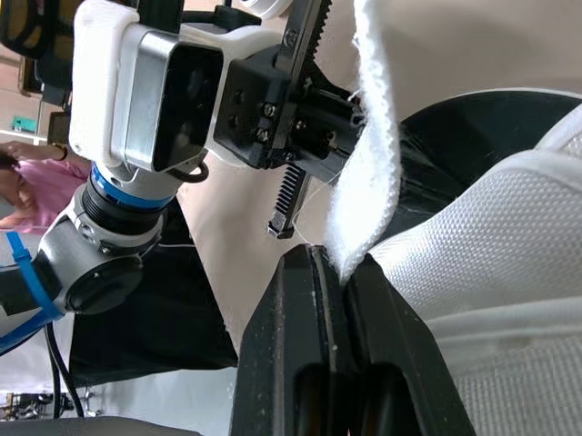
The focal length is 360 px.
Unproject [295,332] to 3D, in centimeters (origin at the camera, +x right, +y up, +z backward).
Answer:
(0.0, -1.9, -6.0)

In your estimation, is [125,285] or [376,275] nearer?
[376,275]

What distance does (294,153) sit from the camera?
0.496ft

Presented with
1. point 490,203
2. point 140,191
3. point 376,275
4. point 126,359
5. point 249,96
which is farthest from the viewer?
point 126,359

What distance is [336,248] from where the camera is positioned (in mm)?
76

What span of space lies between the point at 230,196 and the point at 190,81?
22.7 centimetres

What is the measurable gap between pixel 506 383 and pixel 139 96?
0.125m

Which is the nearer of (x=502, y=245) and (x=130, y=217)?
(x=502, y=245)

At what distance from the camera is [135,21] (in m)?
0.106

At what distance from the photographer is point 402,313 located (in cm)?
6.6

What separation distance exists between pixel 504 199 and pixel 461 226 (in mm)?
15

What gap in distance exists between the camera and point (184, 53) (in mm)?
106

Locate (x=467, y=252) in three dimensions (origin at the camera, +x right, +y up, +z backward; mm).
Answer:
(51, -10, -102)

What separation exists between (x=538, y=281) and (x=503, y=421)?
3.4 centimetres

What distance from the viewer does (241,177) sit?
32.4 cm

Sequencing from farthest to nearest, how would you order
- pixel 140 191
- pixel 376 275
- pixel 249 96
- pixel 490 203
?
pixel 140 191, pixel 249 96, pixel 490 203, pixel 376 275

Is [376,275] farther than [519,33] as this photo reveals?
No

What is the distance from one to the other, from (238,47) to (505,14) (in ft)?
0.397

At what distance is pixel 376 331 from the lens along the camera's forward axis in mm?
61

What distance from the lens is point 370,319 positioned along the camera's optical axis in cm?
6.3

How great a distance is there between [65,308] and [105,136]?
0.683 feet

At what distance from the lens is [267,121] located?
0.135m

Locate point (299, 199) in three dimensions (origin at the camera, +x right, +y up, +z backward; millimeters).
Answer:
(4, 10, -181)
